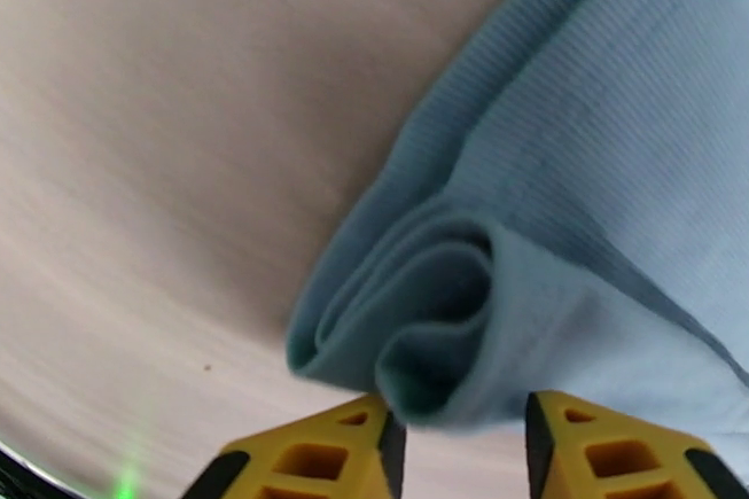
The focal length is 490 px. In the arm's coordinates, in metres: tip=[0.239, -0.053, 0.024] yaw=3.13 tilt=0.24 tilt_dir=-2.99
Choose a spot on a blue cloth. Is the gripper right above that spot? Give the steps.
Blue cloth: pixel (630, 210)
Going straight down, the gripper lands at: (435, 352)
Error right in the image ≈ 0.042 m
Error up in the image ≈ 0.035 m
Image right, in the arm's axes = (cos(yaw), sin(yaw)) = (cos(3.13), sin(3.13)) = (-1.000, 0.012)
Image up, in the arm's axes = (-sin(yaw), cos(yaw)) = (-0.012, -1.000)
Move = error right · image right + error up · image up = 0.042 · (-1.000, 0.012) + 0.035 · (-0.012, -1.000) = (-0.042, -0.034) m
New position = tip + move = (0.239, -0.053) + (-0.042, -0.034) = (0.197, -0.087) m
Length of the move = √((-0.042)² + (-0.034)²) = 0.054 m
Lined up (within 0.02 m)? 0.054 ≥ 0.02, so no
